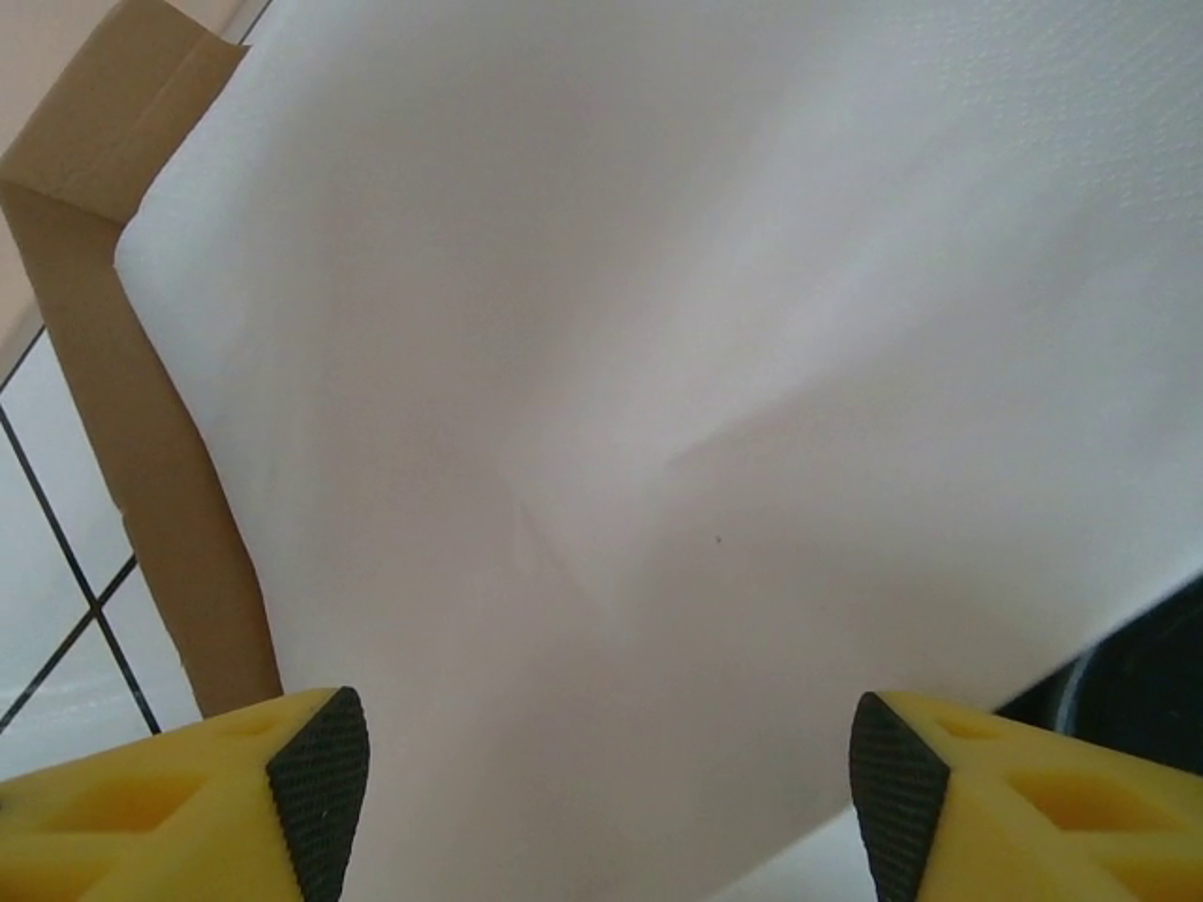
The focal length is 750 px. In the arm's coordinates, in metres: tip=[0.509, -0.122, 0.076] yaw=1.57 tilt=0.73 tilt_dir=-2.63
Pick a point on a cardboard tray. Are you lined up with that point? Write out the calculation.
Cardboard tray: pixel (147, 74)
Going straight down, the gripper lands at: (694, 685)
Gap right in the image: about -0.140 m
Gap up in the image: about 0.147 m
Image right, in the arm's axes = (cos(yaw), sin(yaw)) = (cos(1.57), sin(1.57)) = (0.001, 1.000)
Image up, in the arm's axes = (-sin(yaw), cos(yaw)) = (-1.000, 0.001)
Move = gap right * image right + gap up * image up = -0.140 * (0.001, 1.000) + 0.147 * (-1.000, 0.001) = (-0.147, -0.140) m
New position = tip + move = (0.509, -0.122) + (-0.147, -0.140) = (0.362, -0.262) m
Length of the move = sqrt((-0.147)^2 + (-0.140)^2) = 0.203 m
Lined up (within 0.02 m)? 0.203 >= 0.02, so no
